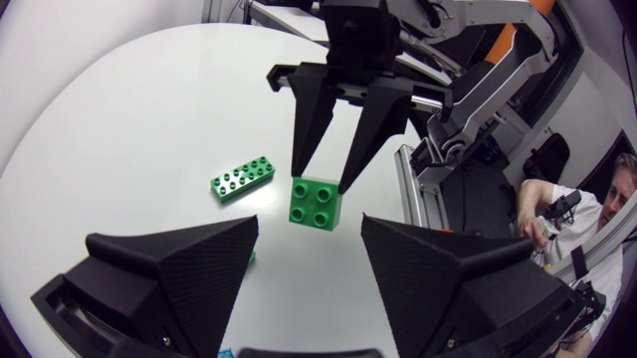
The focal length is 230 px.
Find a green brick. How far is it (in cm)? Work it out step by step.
Location: (315, 203)
Edges: (290, 200), (339, 207)
Span in the image = sqrt((339 - 290)**2 + (207 - 200)**2) = 49 px
Real span ~ 3.2 cm
Distance from the camera = focal length * real span / span in the image = 230 * 3.2 / 49 = 15.0 cm
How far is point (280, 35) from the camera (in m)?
0.748
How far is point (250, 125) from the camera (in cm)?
40.7
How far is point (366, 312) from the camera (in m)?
0.253
